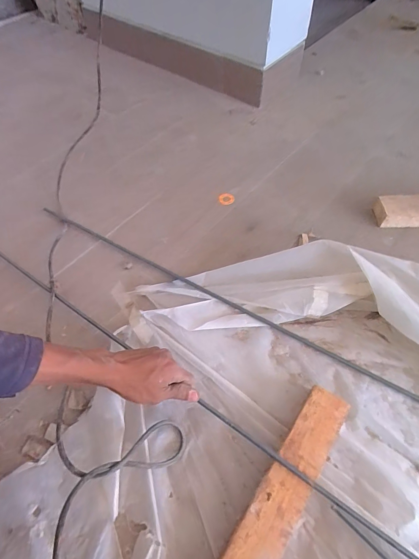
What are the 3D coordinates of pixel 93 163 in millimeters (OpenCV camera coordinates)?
(-277, -275, 767)

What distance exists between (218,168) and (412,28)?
1.081 m

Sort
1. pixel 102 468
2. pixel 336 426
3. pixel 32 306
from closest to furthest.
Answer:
1. pixel 102 468
2. pixel 336 426
3. pixel 32 306

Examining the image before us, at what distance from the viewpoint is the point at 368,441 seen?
1.416ft

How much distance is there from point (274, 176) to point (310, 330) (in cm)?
38.1

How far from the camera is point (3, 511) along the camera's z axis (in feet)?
1.312

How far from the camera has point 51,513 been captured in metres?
0.394

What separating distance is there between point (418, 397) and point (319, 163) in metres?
0.535

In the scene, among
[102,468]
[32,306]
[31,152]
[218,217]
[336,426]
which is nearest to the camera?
[102,468]

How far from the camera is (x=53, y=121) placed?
93.3 cm

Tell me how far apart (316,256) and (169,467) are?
1.248ft

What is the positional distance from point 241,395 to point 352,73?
1.047m

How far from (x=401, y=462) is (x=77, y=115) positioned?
110.1 cm

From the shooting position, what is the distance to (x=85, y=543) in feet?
1.240

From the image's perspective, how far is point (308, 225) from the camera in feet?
2.133

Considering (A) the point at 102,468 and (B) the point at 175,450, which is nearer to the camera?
(A) the point at 102,468

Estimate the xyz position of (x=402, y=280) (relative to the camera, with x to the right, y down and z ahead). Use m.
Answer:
(0.290, 0.002, 0.483)

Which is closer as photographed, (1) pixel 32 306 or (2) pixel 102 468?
(2) pixel 102 468

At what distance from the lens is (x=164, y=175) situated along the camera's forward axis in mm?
739

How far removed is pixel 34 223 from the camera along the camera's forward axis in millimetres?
685

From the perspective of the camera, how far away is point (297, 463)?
1.288 feet

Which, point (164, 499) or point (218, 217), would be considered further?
point (218, 217)

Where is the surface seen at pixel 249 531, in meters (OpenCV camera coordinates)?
(0.044, 0.279, 0.357)
